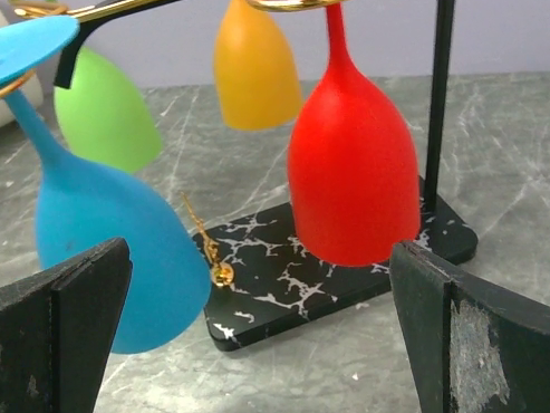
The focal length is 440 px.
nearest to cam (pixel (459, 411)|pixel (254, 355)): pixel (459, 411)
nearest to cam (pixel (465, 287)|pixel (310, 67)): pixel (465, 287)
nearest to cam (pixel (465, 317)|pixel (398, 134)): pixel (465, 317)
